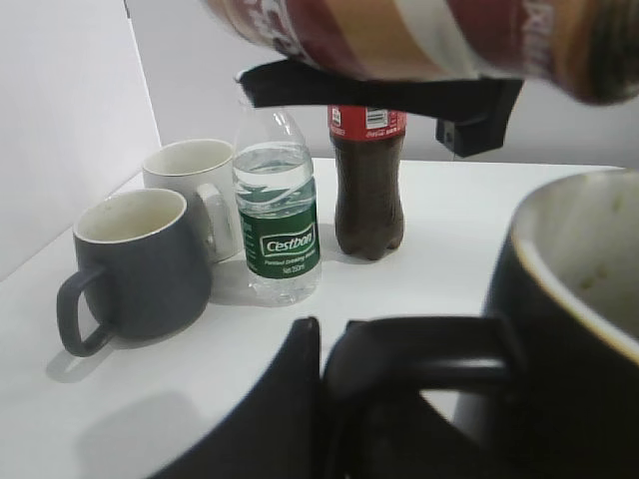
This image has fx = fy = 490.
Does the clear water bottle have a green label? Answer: Yes, it does.
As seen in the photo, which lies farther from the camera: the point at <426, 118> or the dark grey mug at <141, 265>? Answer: The point at <426, 118>
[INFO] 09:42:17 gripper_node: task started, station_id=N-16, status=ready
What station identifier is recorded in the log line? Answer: The recorded station identifier is N-16.
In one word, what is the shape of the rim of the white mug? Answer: Round
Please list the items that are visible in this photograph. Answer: The photograph shows mugs, a clear water bottle, a bottle of dark drink with a red label, a brownish object at the top, black gripper parts and a white surface.
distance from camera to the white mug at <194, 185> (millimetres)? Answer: 407mm
